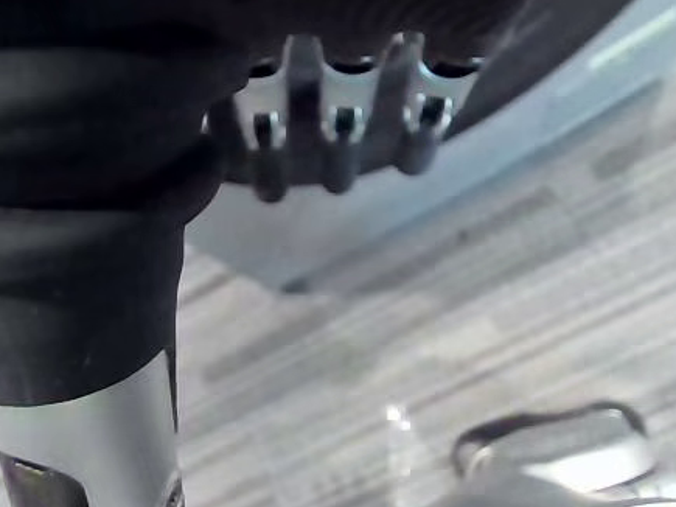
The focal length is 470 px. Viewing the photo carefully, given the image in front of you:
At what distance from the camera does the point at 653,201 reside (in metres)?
0.502

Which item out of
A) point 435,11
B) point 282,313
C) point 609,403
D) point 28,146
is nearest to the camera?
point 28,146

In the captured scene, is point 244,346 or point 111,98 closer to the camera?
point 111,98

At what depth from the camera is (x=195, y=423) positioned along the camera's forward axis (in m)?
0.605

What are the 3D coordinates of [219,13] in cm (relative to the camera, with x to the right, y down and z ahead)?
(-1.6, -3.3, 6.3)

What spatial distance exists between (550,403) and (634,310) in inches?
5.02

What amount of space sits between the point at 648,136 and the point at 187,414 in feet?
2.077

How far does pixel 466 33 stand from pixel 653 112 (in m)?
0.544

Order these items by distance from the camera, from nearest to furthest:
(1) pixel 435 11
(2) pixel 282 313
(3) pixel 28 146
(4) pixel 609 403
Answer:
(3) pixel 28 146 < (1) pixel 435 11 < (4) pixel 609 403 < (2) pixel 282 313

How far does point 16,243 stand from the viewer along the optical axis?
72 mm

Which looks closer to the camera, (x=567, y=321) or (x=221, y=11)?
(x=221, y=11)

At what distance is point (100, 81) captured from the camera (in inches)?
2.32

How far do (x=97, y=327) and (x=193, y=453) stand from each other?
57.7cm

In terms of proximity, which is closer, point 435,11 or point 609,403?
point 435,11

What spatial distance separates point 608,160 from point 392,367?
1.083 feet

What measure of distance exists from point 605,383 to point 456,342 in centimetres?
14.7

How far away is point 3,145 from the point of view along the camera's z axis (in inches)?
2.36

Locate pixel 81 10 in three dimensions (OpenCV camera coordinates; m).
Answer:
(-0.029, -0.028, 0.051)

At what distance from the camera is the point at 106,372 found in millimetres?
99

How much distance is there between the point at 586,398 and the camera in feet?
1.589

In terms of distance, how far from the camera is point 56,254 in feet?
0.246

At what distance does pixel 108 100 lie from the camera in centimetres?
6.1

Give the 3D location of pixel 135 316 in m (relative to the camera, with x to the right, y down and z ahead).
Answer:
(-0.041, 0.013, 0.094)
